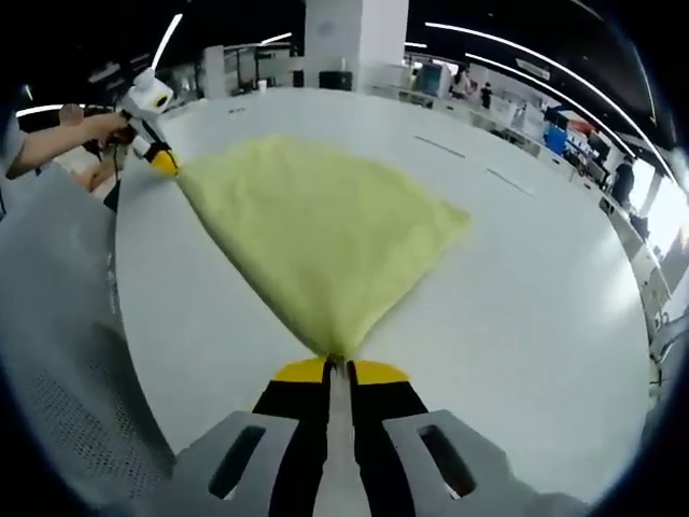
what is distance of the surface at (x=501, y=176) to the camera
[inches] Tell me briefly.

13.9 inches from the camera.

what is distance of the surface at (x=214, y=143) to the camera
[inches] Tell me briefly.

15.4 inches from the camera.

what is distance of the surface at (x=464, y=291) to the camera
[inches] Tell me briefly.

6.3 inches from the camera.

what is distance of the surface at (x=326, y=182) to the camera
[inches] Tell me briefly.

10.1 inches from the camera.

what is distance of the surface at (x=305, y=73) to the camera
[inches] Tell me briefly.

100.2 inches from the camera.

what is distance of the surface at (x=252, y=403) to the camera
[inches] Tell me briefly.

4.0 inches from the camera.

